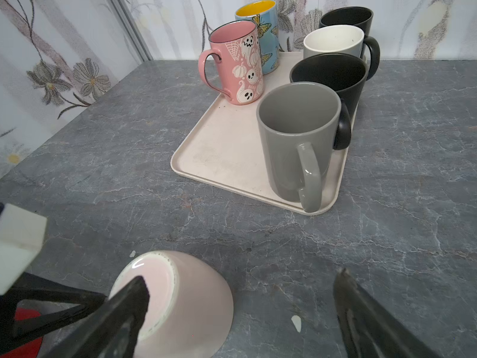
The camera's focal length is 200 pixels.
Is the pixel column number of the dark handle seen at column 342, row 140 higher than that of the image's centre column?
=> yes
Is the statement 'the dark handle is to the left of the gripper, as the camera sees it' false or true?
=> false
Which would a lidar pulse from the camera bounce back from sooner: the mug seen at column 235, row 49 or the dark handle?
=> the dark handle
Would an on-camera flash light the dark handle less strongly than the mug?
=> no
